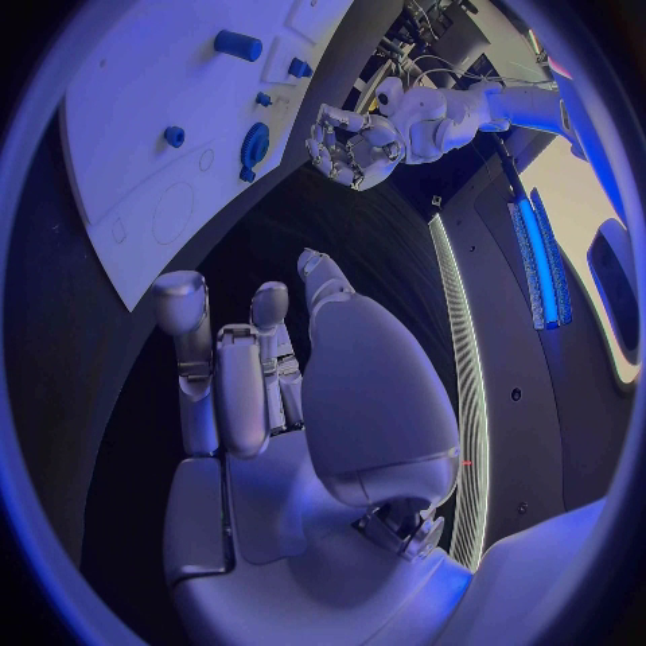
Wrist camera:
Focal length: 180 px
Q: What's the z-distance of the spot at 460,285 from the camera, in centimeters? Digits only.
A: 194
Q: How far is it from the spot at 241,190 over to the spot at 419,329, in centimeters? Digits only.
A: 152
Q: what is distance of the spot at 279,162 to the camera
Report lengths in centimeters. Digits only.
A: 37
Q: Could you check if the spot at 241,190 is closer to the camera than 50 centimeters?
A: yes
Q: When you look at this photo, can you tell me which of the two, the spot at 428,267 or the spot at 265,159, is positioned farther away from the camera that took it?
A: spot at 428,267
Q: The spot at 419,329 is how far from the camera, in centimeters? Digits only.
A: 140
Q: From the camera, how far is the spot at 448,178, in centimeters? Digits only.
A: 222
